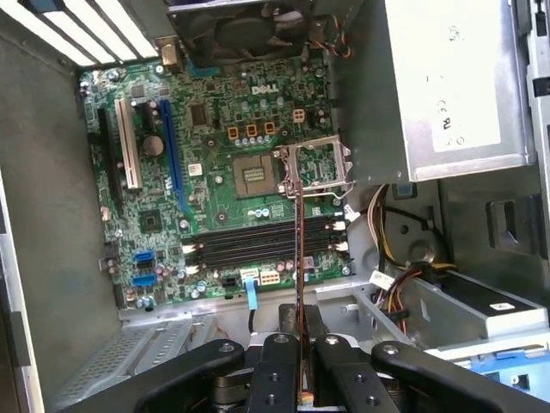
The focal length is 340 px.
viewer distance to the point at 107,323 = 13 in
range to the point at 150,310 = 14 in
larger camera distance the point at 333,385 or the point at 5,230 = The point at 5,230
